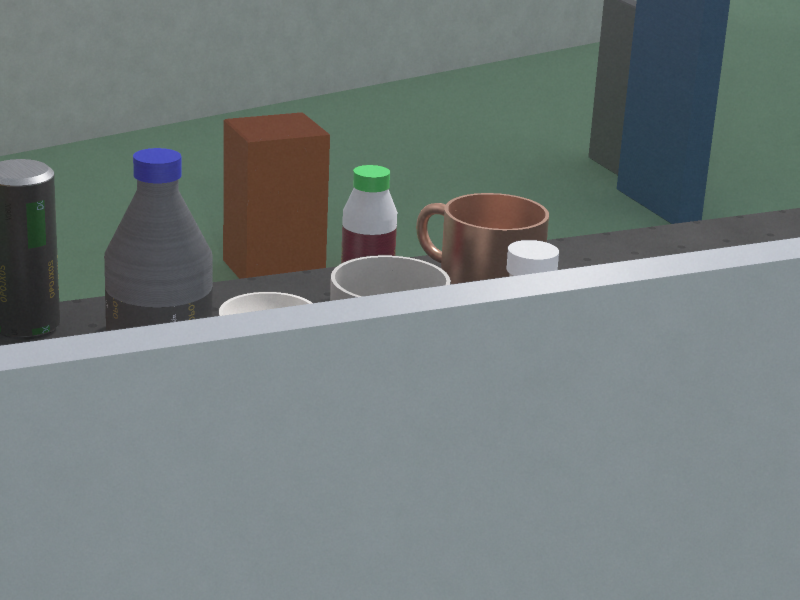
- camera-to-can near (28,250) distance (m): 1.25
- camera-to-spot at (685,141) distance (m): 4.15
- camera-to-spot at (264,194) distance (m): 3.68
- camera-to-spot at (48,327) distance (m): 1.29
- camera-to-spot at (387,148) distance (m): 4.73
